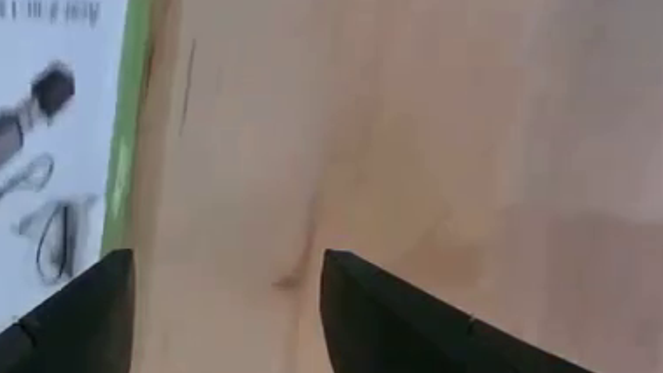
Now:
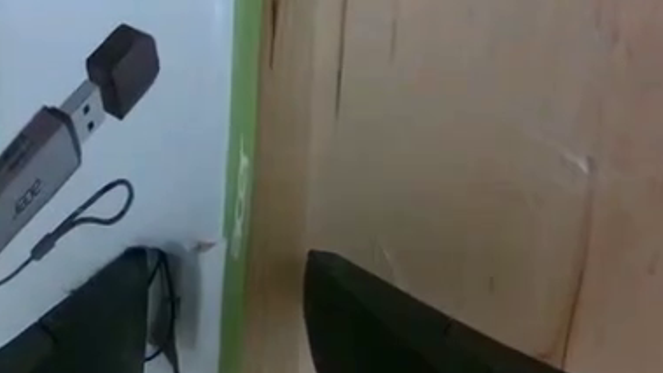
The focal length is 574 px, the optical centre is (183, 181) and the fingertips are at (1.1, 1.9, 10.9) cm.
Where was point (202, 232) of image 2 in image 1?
[91, 190]
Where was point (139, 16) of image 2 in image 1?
[65, 57]
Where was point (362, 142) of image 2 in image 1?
[197, 143]
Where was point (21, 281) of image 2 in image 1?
out of view
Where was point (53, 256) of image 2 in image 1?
out of view
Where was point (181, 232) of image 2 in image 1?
[79, 191]
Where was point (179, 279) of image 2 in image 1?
[76, 221]
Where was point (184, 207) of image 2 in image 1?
[82, 177]
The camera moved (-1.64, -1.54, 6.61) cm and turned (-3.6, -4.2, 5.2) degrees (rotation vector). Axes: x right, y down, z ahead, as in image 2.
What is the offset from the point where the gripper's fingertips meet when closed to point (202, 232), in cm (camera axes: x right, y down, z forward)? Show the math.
In image 1: (91, 190)
Lens distortion: small
Without the rotation = (91, 190) rotated by (3.6, 4.2, -5.2) degrees = (133, 160)
Disparity in y = 160 - 232 = -72 px
Pixels from centre = 160 - 181 = -21 px
Depth = (focal length * move down - pixels from centre * move ahead) / disparity = (574 * (-1.54) - (-21) * 6.61) / (-72) = (-883.96 - (-138.81)) / (-72) = -745.15 / (-72) = 10.3 cm
Right of the camera = (x - centre x) * depth / focal length = (202 - 183) * 10.3 / 574 = 0.3 cm
Down from the camera = (y - centre y) * depth / focal length = (232 - 181) * 10.3 / 574 = 0.9 cm
Offset = (right, down, depth) - fingertips = (0.3, 0.9, 10.3) - (1.1, 1.9, 10.9) = (-0.8, -1.0, -0.6) cm
Would the fingertips close on that exact spot? maybe
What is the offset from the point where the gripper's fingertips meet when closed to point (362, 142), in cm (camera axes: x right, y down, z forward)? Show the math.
In image 1: (197, 143)
Lens distortion: small
Without the rotation = (197, 143) rotated by (3.6, 4.2, -5.2) degrees = (234, 103)
Disparity in x = 234 - 362 = -128 px
Pixels from centre = 234 - 183 = 51 px
Depth = (focal length * move right - pixels from centre * move ahead) / disparity = (574 * (-1.64) - 51 * 6.61) / (-128) = (-941.36 - 337.11) / (-128) = -1278.47 / (-128) = 10.0 cm
Right of the camera = (x - centre x) * depth / focal length = (362 - 183) * 10.0 / 574 = 3.1 cm
Down from the camera = (y - centre y) * depth / focal length = (142 - 181) * 10.0 / 574 = -0.7 cm
Offset = (right, down, depth) - fingertips = (3.1, -0.7, 10.0) - (1.1, 1.9, 10.9) = (2.0, -2.6, -0.9) cm
Would the fingertips close on that exact spot? no
